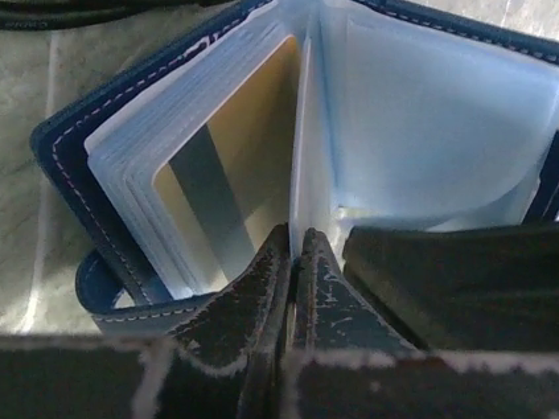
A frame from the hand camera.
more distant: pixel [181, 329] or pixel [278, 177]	Pixel [278, 177]
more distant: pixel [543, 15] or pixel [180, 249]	Pixel [543, 15]
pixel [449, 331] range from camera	6 inches
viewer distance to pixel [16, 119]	5 inches
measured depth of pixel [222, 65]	5 inches
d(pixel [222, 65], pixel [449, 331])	3 inches
